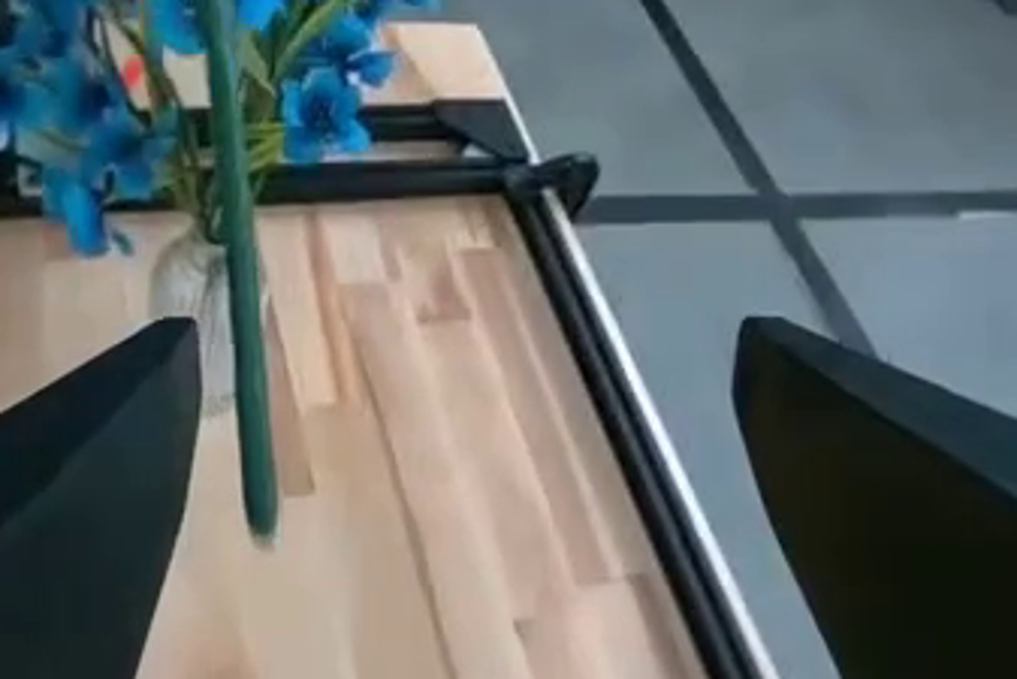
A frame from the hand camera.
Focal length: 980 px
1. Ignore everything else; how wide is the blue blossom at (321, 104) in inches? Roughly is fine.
About 1 inch, judging by the image.
